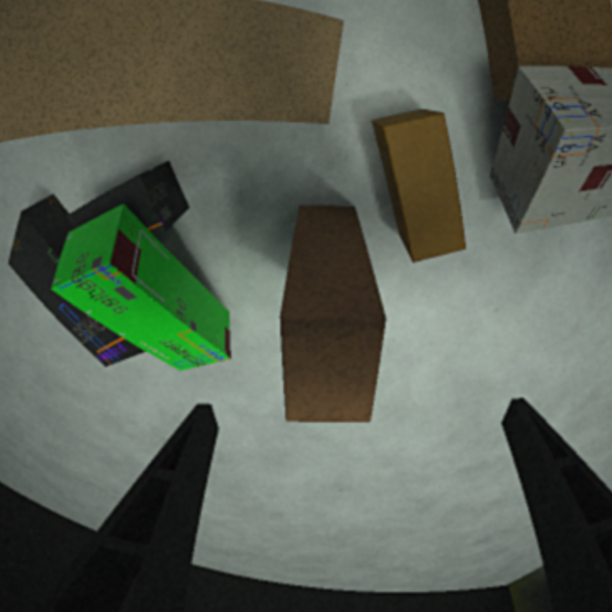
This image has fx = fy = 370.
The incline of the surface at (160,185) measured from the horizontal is 90 degrees.
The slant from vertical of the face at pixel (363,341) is 90 degrees.
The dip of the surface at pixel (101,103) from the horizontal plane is 37 degrees.
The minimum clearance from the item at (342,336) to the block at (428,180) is 0.9 inches.
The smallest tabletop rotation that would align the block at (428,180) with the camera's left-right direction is 72 degrees.
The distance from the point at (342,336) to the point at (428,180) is 4.0 inches.
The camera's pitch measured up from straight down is 32 degrees.
